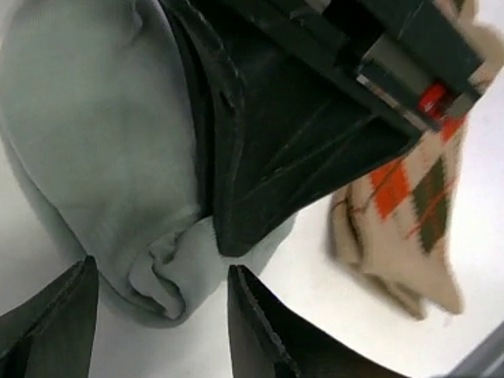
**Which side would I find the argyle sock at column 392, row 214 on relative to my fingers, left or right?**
right

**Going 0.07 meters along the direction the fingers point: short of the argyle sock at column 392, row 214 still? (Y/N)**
Y

